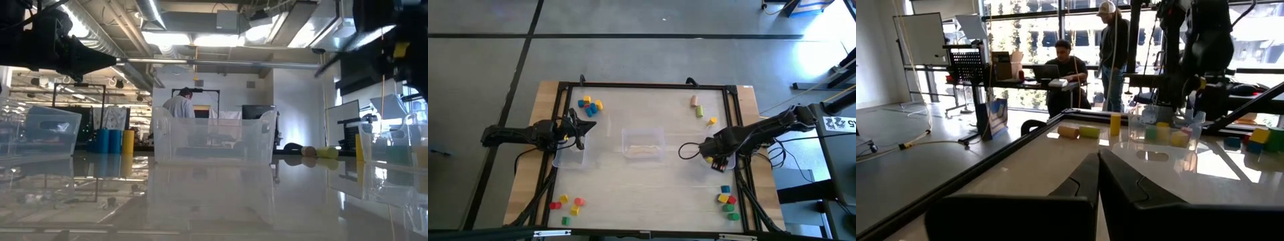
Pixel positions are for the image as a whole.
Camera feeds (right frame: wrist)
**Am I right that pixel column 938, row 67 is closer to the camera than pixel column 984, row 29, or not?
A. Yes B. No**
B

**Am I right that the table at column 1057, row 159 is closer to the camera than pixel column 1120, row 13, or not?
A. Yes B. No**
A

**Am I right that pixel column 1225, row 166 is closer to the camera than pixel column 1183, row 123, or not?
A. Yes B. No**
A

